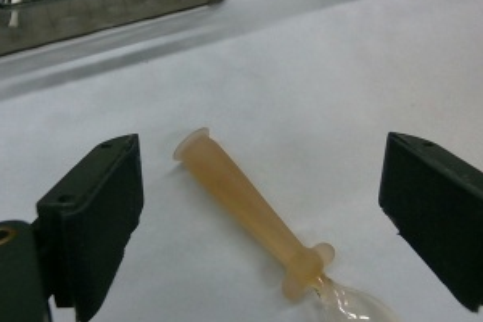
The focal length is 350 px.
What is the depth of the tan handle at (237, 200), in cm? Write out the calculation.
Physical size ≈ 8.2 cm
Endpoints: (181, 144), (316, 279)
Size in pixels = sqrt((316 - 181)^2 + (279 - 144)^2) = 191 px
Depth = focal length * physical size / size in pixels = 350 * 8.2 / 191 = 15.0 cm
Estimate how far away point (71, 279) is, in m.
0.065
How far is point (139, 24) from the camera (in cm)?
19.8
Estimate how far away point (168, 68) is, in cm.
18.9
